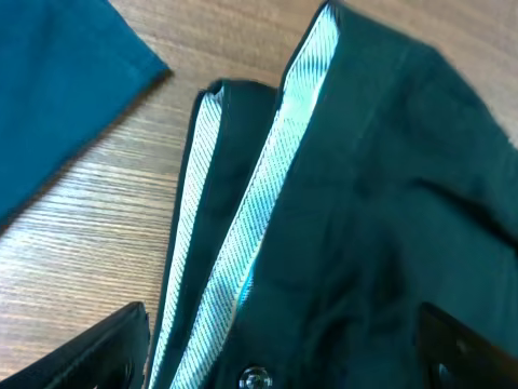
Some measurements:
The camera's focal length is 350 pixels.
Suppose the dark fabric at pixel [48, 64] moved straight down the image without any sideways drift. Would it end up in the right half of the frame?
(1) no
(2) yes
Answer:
1
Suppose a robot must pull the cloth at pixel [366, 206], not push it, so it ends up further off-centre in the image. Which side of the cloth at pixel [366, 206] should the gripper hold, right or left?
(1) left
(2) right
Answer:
2
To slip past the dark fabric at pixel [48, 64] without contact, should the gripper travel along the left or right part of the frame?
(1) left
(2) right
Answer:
2
